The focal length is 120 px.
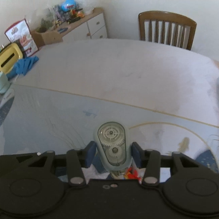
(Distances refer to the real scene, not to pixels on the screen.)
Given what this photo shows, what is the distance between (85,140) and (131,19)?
3.539 ft

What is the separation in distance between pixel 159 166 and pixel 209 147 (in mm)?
193

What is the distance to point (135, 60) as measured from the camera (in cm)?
34.9

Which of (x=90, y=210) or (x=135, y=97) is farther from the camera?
(x=135, y=97)

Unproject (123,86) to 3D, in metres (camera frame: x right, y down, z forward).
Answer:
(0.033, -0.055, 0.293)

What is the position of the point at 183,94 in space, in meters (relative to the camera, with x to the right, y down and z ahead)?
(0.168, -0.037, 0.253)

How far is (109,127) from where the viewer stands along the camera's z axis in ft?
0.466

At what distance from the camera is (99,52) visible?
0.408 meters

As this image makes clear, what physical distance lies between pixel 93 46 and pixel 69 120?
1.068 feet

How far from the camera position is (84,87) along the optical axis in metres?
0.316

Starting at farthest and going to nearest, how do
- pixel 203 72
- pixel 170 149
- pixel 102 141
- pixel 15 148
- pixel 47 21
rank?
pixel 47 21
pixel 203 72
pixel 15 148
pixel 170 149
pixel 102 141

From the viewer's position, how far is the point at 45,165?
0.065m

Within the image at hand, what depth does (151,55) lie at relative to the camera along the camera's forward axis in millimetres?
352

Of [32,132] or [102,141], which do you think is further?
[32,132]

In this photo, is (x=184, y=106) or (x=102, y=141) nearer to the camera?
(x=102, y=141)

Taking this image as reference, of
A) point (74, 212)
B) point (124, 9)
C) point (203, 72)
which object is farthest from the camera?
point (124, 9)

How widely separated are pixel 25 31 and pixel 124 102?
0.647 meters

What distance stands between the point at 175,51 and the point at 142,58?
0.128 meters

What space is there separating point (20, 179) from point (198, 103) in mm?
315

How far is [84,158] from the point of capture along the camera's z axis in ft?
0.301

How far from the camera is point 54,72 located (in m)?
0.393

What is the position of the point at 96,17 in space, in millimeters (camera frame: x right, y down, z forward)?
(-114, -738, 810)

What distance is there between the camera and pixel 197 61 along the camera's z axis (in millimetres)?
313
